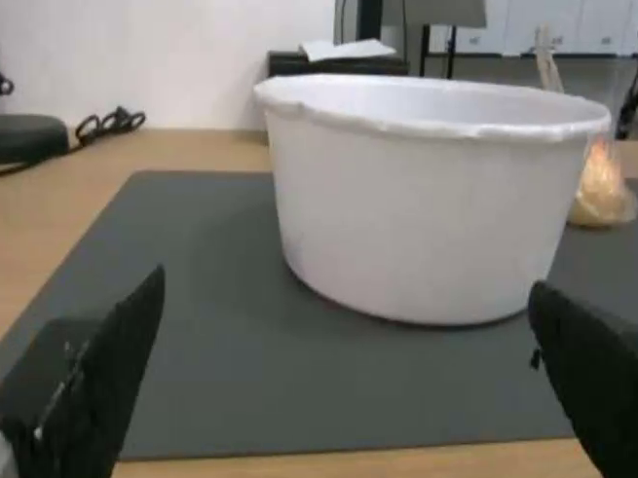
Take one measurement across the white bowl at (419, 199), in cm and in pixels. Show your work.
Physical span ≈ 17.9 cm
Endpoints: (275, 187), (567, 213)
Apparent span = √((567 - 275)² + (213 - 187)²) = 293 px
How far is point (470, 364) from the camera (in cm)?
25.8
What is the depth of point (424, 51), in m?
2.575
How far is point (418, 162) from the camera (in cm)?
23.8
